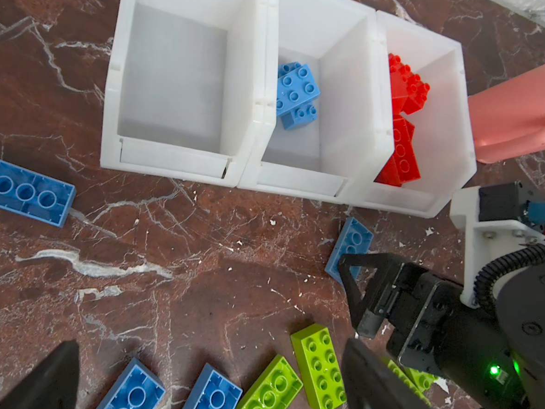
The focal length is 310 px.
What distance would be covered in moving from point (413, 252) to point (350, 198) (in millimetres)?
134

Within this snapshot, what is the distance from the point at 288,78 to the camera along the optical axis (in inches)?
12.16

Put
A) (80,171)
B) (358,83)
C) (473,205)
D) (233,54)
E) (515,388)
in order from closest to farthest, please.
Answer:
(515,388)
(80,171)
(473,205)
(233,54)
(358,83)

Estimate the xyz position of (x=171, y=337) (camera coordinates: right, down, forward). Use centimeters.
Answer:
(-8.9, 10.9, 26.6)

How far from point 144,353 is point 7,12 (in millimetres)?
307

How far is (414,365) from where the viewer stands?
26.3 cm

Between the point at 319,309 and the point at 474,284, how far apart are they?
140 mm

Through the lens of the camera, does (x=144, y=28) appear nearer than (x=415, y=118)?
Yes

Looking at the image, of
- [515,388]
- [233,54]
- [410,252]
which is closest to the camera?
[515,388]

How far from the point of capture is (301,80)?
0.311 m

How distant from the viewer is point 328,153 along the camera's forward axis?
1.172 feet

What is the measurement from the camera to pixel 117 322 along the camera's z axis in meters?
0.245

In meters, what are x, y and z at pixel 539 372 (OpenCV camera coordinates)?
(0.106, 0.064, 0.158)

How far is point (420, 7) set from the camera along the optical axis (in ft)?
1.653

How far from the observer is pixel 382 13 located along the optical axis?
334mm

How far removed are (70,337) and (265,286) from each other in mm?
177

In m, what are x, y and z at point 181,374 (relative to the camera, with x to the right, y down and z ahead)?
(-0.080, 0.137, 0.267)

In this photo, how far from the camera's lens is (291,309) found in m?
0.328

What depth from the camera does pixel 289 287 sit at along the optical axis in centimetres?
33.0

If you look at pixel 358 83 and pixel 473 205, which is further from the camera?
pixel 358 83

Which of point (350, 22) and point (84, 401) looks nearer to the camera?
point (84, 401)

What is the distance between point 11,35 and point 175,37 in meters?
0.151

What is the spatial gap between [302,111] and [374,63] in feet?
0.254
